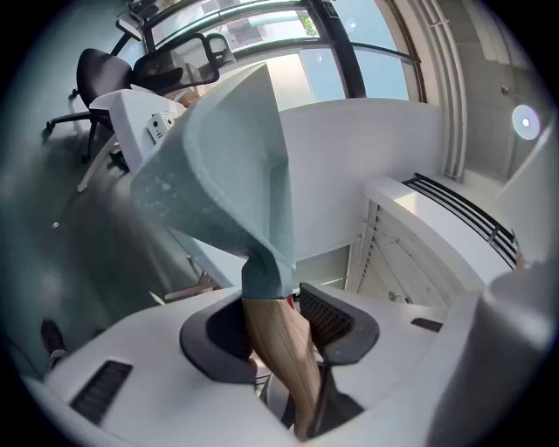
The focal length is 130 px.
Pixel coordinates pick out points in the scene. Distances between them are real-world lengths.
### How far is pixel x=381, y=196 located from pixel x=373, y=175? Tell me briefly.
Somewhere around 0.45 meters.

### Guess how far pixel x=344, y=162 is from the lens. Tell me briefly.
Pixel x=344, y=162 sits about 1.58 meters away.

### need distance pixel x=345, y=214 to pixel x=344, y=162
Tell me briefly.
Somewhere around 0.84 meters.

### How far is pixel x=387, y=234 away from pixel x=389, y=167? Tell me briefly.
It comes to 1.12 meters.

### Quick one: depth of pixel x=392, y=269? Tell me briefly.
Looks like 1.90 meters.

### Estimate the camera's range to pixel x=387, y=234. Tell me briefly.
That's 1.88 meters.

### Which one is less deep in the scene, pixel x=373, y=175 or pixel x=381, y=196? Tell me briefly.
pixel x=381, y=196

